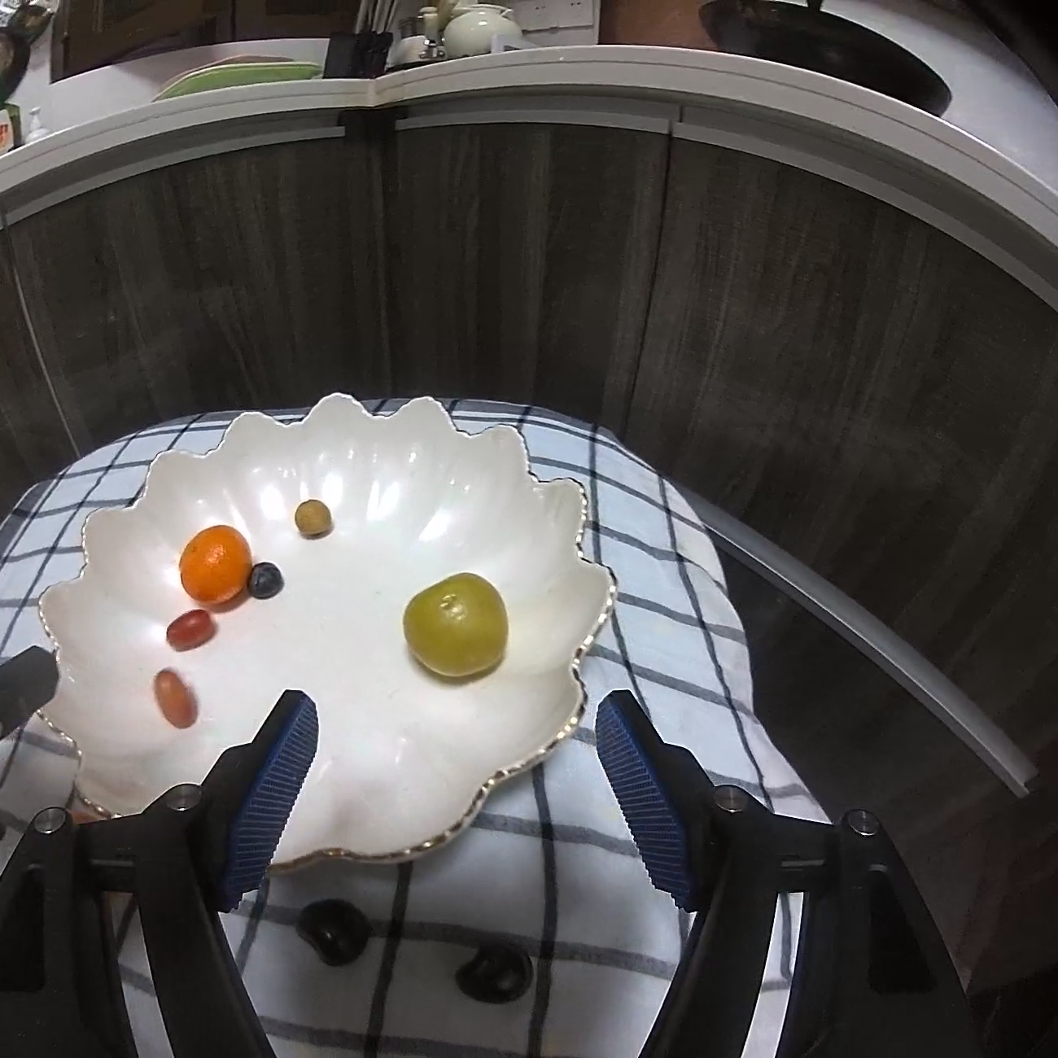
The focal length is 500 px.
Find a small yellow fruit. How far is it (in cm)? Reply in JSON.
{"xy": [456, 622], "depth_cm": 21.4}
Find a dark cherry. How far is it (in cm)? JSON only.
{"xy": [334, 927], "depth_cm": 14.5}
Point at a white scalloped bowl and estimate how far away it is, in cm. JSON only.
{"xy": [429, 501], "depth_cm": 30.4}
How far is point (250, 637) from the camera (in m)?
0.256
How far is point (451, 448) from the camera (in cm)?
29.8
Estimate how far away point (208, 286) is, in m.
0.447
